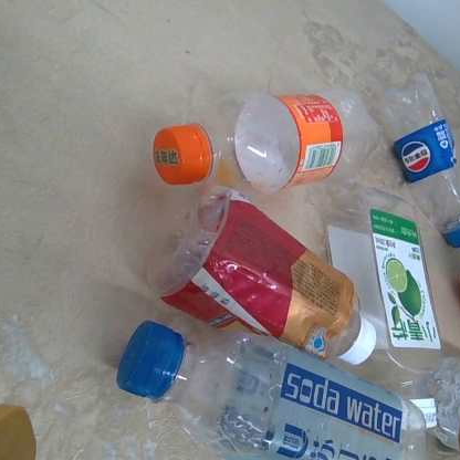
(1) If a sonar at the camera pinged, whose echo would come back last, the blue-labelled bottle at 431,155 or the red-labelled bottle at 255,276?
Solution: the blue-labelled bottle
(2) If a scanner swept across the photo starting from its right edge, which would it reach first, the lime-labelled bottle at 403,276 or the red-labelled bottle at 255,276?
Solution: the lime-labelled bottle
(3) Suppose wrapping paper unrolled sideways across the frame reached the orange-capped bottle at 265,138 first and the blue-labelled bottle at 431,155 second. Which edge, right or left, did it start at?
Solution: left
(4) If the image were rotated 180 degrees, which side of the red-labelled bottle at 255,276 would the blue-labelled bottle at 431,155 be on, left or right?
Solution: left
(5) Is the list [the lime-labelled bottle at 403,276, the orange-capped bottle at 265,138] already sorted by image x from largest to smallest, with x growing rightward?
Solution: yes
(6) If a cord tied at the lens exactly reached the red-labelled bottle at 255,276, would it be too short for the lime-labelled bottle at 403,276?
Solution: yes
